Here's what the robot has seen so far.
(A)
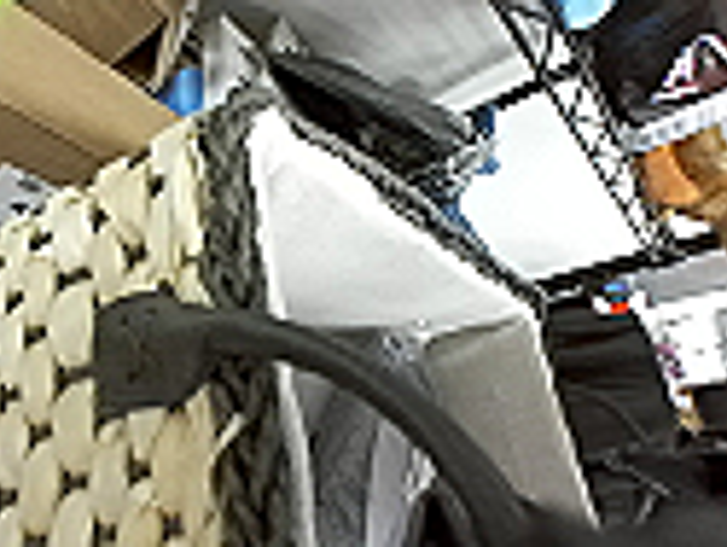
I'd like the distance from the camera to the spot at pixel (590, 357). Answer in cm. 147.9
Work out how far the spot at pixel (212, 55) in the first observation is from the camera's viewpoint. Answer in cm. 54.6
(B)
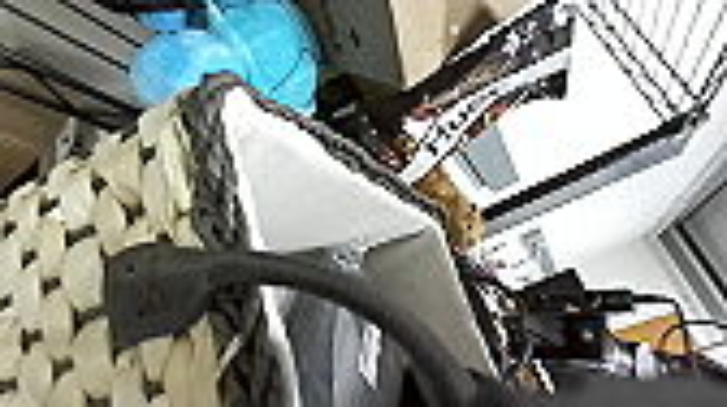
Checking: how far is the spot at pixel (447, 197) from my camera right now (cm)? 63.5
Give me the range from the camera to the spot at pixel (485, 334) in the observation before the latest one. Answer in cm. 44.3
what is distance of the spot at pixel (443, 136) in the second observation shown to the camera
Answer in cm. 45.4
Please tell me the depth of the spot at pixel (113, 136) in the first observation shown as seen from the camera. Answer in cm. 35.5
